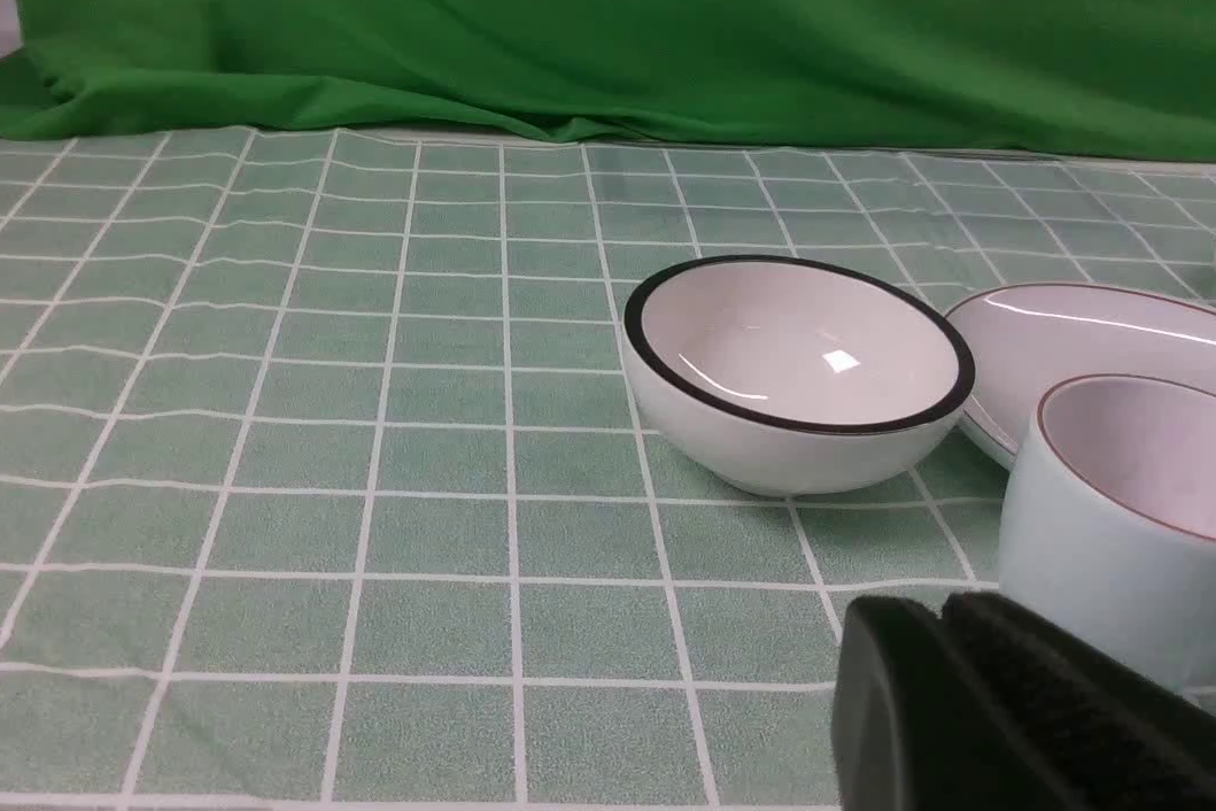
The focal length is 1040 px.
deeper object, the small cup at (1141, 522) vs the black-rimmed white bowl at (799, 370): black-rimmed white bowl
